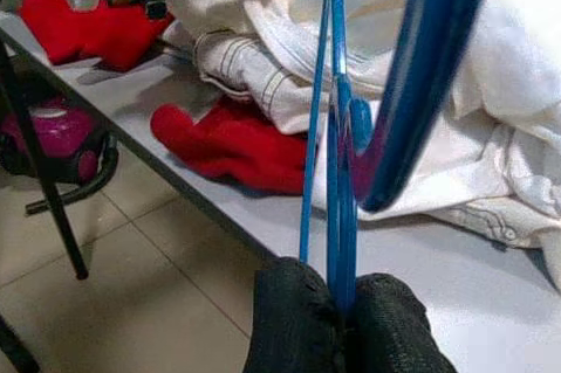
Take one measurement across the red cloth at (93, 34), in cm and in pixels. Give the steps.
Actual span ≈ 11.9 cm
Edge pixels: (27, 24), (151, 43)
Span in pixels = sqrt((151 - 27)^2 + (43 - 24)^2) = 125 px
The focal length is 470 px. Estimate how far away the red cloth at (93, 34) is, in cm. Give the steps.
Depth = focal length * actual span / span in pixels = 470 * 11.9 / 125 = 44.7 cm
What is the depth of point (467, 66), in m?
0.26
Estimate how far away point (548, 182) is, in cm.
26.3
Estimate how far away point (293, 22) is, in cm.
31.8
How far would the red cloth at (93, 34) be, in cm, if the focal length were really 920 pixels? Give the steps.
Depth = focal length * actual span / span in pixels = 920 * 11.9 / 125 = 87.6 cm
